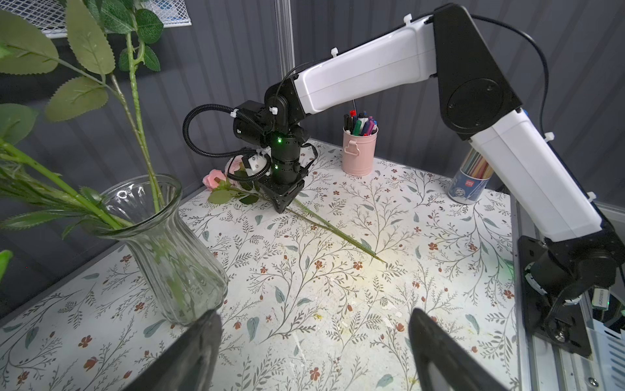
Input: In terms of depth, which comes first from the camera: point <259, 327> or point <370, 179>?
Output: Point <259, 327>
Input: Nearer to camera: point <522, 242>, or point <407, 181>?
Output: Point <522, 242>
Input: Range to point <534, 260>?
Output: About 40.5cm
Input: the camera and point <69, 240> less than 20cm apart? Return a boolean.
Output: False
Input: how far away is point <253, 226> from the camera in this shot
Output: About 50.2cm
